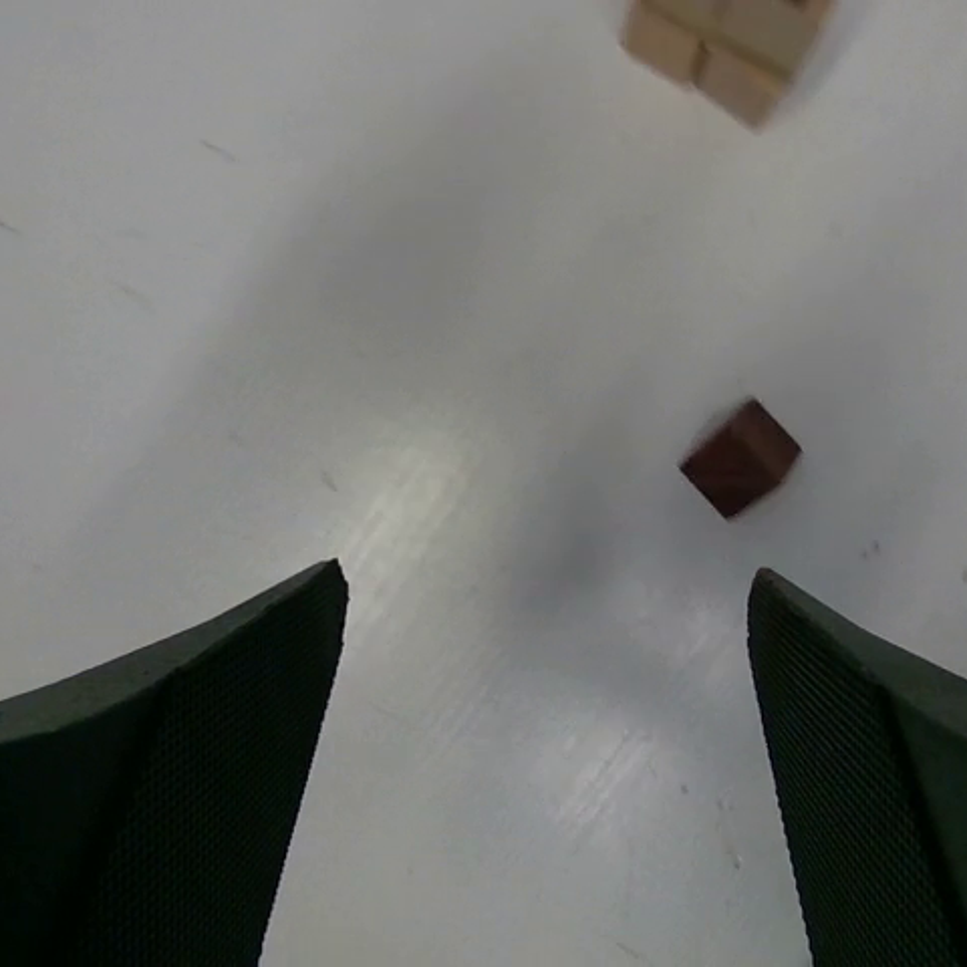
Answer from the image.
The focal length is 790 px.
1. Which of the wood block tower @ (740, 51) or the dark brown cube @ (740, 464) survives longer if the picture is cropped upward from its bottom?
The wood block tower
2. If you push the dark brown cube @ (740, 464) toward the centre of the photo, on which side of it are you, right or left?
Right
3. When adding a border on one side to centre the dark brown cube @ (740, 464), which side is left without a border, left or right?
Left
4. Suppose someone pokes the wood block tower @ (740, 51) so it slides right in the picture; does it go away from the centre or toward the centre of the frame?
Away from the centre
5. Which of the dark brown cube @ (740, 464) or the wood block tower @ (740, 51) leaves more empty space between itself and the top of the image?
The dark brown cube
